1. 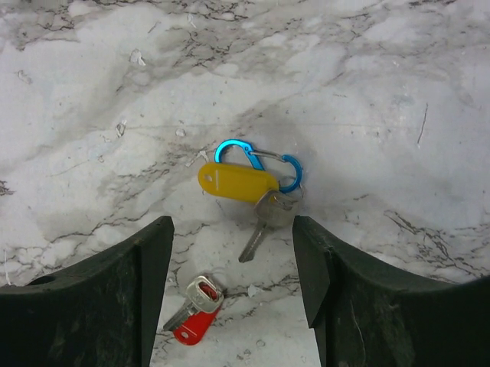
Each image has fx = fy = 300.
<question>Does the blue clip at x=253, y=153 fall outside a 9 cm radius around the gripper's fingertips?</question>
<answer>no</answer>
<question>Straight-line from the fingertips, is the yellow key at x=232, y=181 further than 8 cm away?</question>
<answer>no</answer>
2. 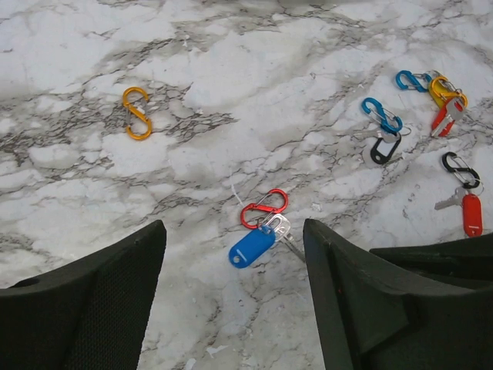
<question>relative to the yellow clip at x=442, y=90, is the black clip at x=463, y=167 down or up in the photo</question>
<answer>down</answer>
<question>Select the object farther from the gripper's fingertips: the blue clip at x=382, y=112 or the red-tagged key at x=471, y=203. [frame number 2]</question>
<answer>red-tagged key</answer>
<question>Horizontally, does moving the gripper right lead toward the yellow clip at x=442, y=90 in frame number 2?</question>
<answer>yes</answer>
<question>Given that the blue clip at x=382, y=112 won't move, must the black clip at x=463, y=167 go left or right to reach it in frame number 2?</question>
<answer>left</answer>
